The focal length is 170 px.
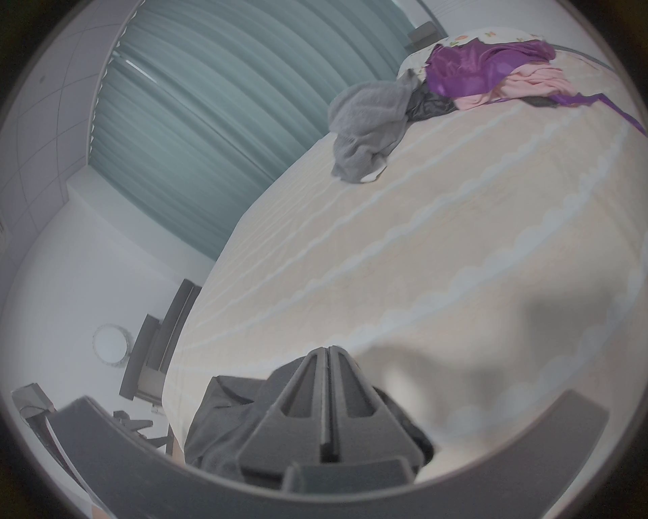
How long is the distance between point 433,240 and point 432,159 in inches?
4.99

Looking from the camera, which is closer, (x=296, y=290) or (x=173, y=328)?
(x=296, y=290)

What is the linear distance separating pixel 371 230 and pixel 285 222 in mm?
278

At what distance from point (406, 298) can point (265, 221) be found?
559 millimetres

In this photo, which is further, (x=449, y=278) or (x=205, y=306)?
(x=205, y=306)

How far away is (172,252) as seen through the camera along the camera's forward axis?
1.904 m

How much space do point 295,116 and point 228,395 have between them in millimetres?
1575

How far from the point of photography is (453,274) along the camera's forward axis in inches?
4.10

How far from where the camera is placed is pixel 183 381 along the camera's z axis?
371 mm

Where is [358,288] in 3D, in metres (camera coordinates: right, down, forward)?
(0.032, 0.026, 0.158)

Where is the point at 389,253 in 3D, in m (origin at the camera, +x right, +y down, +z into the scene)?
(0.060, -0.006, 0.154)

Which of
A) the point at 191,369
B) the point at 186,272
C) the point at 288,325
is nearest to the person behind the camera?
the point at 288,325

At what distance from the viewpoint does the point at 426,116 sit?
0.235 meters

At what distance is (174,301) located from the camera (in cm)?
173.7

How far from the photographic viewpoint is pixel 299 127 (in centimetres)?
116.9

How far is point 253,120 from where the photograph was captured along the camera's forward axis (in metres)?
1.102

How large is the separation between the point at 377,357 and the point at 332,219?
0.657ft

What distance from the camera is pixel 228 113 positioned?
103.6 centimetres

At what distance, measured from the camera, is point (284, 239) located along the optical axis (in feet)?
1.169

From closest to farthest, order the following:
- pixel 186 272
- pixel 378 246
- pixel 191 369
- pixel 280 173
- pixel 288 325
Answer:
pixel 378 246 < pixel 288 325 < pixel 191 369 < pixel 280 173 < pixel 186 272

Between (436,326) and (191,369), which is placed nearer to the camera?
(436,326)

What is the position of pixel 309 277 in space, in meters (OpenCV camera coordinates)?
(-0.018, 0.022, 0.220)

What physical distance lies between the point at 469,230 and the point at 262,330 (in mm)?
262
